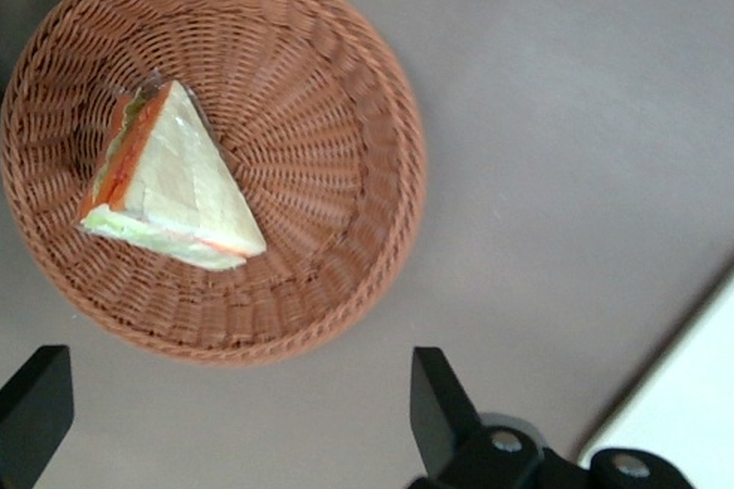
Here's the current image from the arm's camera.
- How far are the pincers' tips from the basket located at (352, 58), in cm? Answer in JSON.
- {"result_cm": 25.7}
